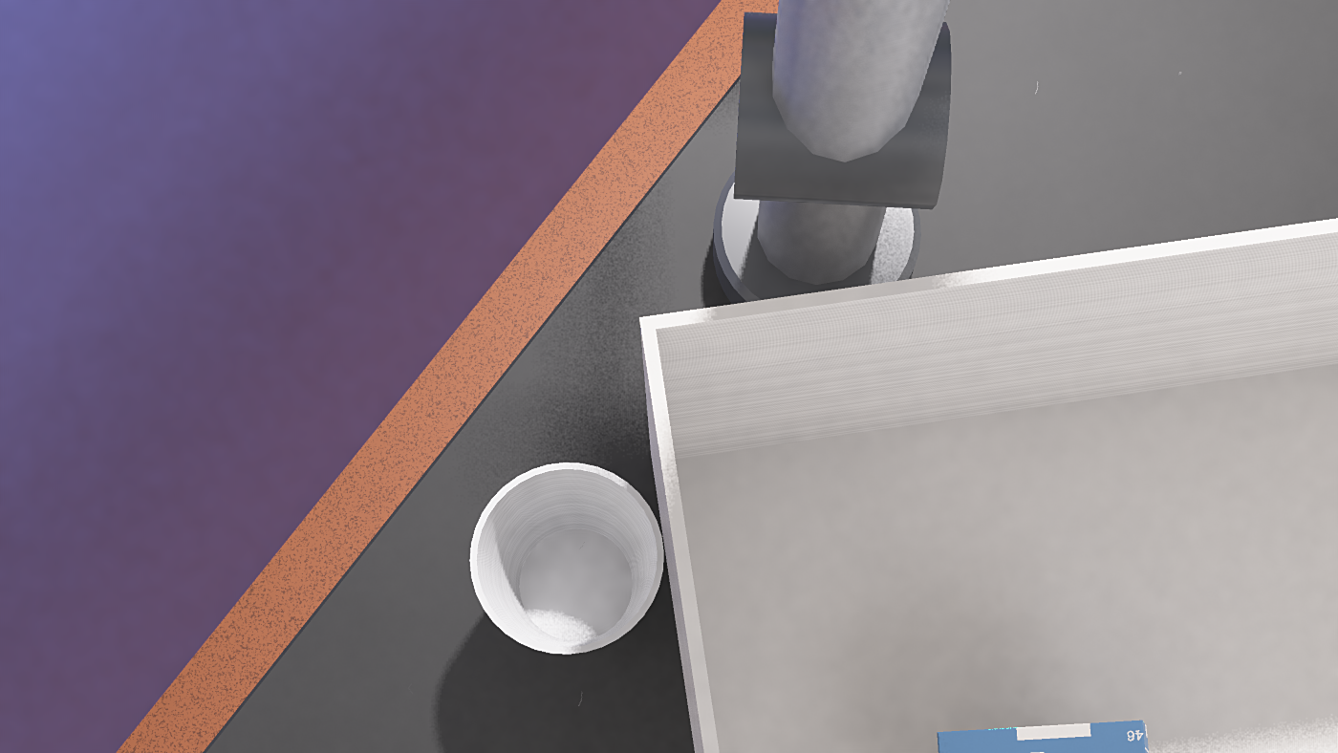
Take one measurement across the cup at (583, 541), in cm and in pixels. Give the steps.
Real span ≈ 8.6 cm
Edge pixels: (498, 626), (635, 490)
Apparent span = sqrt((635 - 498)^2 + (626 - 490)^2) = 193 px
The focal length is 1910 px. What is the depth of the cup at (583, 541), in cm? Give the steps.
Depth = focal length * real span / apparent span = 1910 * 8.6 / 193 = 85.1 cm
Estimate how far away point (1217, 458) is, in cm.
93.3
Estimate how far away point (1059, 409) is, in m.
0.94
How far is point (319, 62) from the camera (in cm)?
111.5
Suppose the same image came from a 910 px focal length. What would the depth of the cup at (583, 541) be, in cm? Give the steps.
Depth = focal length * real span / apparent span = 910 * 8.6 / 193 = 40.5 cm
